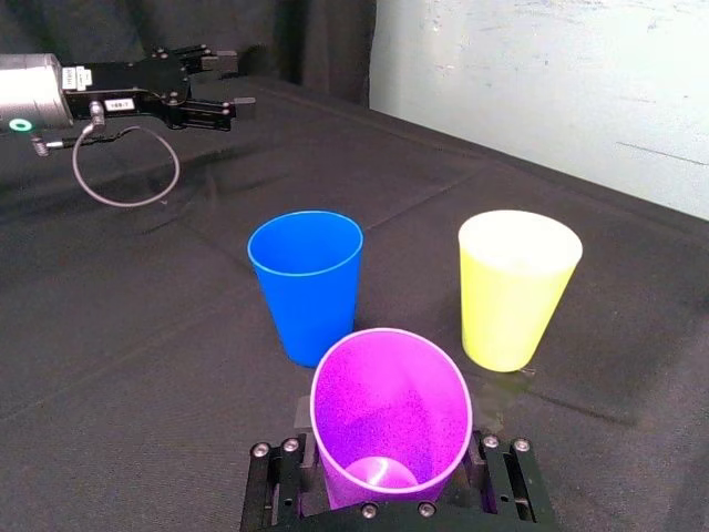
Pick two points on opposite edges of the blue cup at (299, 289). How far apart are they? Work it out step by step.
Physical span ≈ 5.3 cm
Edges: (267, 301), (359, 269)
Span in the image = sqrt((359 - 267)^2 + (301 - 269)^2) = 97 px
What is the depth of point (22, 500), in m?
0.214
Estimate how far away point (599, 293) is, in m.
0.322
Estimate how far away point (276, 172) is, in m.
0.501
